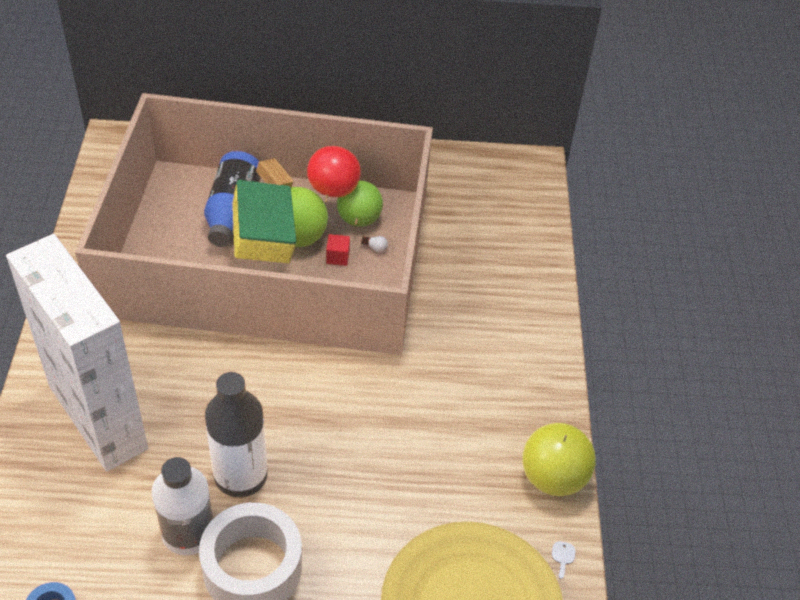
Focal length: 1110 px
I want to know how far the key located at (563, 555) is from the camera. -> 4.0 ft
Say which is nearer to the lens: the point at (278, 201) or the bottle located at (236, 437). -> the bottle located at (236, 437)
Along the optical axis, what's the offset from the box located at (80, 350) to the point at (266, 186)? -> 1.0 ft
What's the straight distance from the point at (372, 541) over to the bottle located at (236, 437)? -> 0.7 ft
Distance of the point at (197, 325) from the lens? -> 4.6 ft
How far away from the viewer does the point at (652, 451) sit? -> 7.3 ft
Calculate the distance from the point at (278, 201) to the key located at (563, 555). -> 1.8 ft
